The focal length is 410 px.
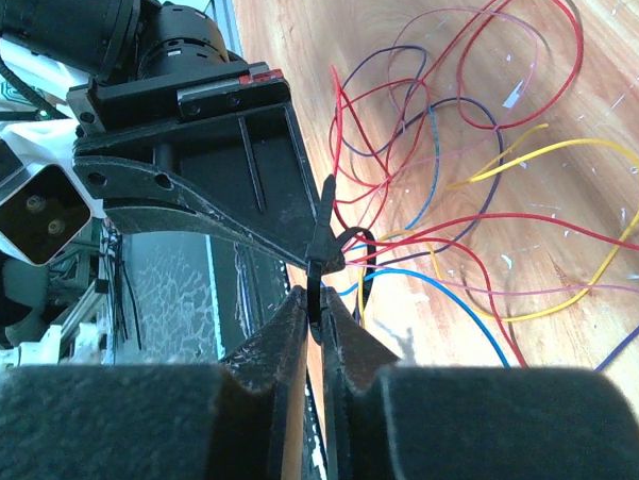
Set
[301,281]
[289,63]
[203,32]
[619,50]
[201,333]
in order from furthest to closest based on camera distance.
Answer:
[201,333] → [289,63] → [301,281] → [203,32] → [619,50]

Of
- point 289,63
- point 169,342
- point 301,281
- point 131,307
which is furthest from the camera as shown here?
point 131,307

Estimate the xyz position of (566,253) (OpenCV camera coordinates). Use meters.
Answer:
(0.125, 0.007, 0.209)

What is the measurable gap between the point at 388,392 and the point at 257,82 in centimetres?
17.5

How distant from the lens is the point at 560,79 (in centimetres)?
22.8

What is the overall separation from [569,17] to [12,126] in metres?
0.298

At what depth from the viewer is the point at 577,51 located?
22.4 centimetres

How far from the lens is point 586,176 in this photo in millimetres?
209

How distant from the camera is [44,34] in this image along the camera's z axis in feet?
0.682

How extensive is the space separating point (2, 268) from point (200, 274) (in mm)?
2645

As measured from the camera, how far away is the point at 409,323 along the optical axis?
0.270 meters

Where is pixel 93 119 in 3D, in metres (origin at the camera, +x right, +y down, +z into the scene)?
(-0.101, -0.054, 0.182)

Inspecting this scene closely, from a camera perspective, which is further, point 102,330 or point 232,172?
point 102,330

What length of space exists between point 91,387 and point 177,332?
532 millimetres

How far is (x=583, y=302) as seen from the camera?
199 mm

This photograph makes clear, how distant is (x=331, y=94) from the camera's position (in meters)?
0.381

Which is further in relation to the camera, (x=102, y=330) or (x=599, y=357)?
(x=102, y=330)

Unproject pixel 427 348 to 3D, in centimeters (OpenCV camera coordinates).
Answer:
(6.7, 6.8, 25.7)

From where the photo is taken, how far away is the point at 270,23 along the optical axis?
1.637ft

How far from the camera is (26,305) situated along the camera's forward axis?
8.425 feet

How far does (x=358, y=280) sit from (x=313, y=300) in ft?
0.576

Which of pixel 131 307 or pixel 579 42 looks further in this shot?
pixel 131 307

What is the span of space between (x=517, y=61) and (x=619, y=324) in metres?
0.160
